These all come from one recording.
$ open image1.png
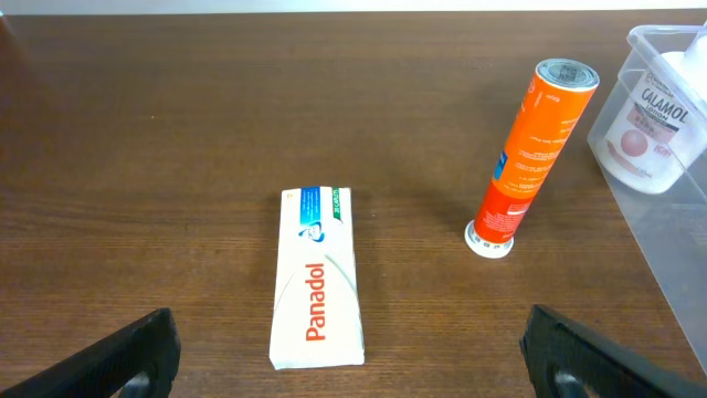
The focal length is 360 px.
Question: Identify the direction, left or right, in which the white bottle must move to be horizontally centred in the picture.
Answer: left

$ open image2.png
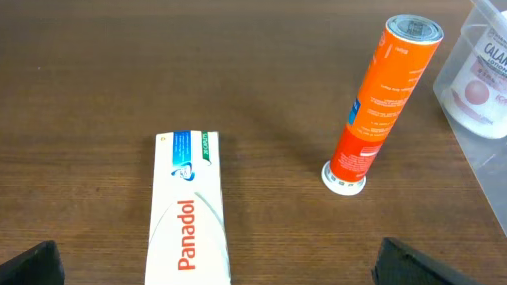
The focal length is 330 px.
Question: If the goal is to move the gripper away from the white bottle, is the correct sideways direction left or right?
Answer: left

